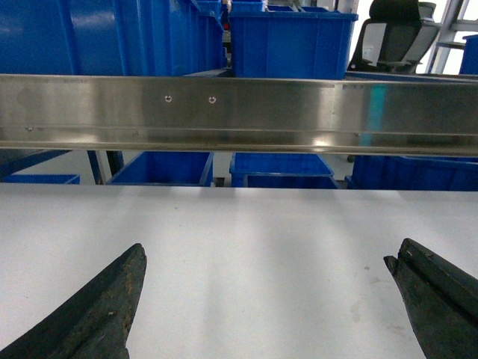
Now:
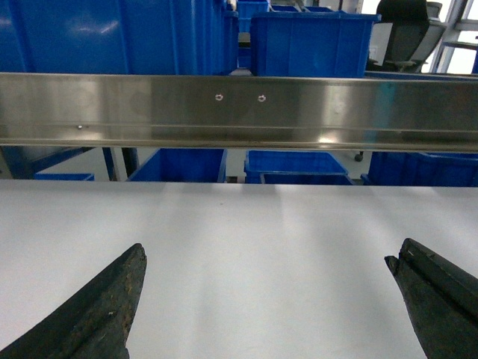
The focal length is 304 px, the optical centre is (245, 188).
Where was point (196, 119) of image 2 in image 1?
[146, 121]
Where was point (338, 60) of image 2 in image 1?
[317, 60]
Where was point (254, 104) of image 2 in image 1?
[205, 105]
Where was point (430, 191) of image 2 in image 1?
[397, 195]
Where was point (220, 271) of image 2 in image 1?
[161, 279]
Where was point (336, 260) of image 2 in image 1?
[283, 267]
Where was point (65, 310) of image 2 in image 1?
on the gripper
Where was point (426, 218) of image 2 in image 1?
[387, 223]
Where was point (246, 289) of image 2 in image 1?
[183, 298]
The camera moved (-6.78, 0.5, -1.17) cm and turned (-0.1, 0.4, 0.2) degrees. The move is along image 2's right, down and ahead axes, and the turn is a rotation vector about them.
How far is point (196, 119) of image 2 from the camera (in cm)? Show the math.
In image 1: (146, 121)
Lens distortion: small
With the camera's turn undone = (146, 121) rotated by (0.1, -0.4, -0.2) degrees = (143, 121)
Parallax in x = 143 - 196 = -53 px
Pixels from centre = 143 - 245 = -102 px
Depth = (focal length * move right - pixels from centre * move ahead) / parallax = (304 * (-6.78) - (-102) * (-1.17)) / (-53) = (-2061.12 - 119.34) / (-53) = -2180.46 / (-53) = 41.1 cm
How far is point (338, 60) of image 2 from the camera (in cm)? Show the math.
In image 1: (317, 60)
Lens distortion: small
With the camera's turn undone = (317, 60) rotated by (0.1, -0.4, -0.2) degrees = (314, 59)
Parallax in x = 314 - 338 = -24 px
Pixels from centre = 314 - 245 = 69 px
Depth = (focal length * move right - pixels from centre * move ahead) / parallax = (304 * (-6.78) - 69 * (-1.17)) / (-24) = (-2061.12 - (-80.73)) / (-24) = -1980.39 / (-24) = 82.5 cm
